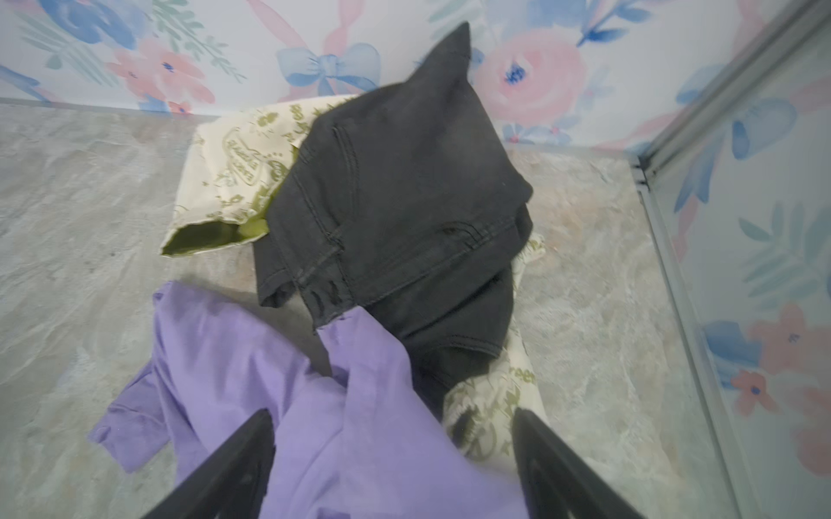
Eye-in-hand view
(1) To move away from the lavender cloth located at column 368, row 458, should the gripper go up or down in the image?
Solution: up
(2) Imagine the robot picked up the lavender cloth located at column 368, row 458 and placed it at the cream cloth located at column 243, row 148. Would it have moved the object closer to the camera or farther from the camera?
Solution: farther
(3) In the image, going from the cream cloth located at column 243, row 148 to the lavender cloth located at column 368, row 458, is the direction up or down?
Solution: down
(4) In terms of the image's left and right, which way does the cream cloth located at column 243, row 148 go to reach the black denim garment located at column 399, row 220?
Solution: right
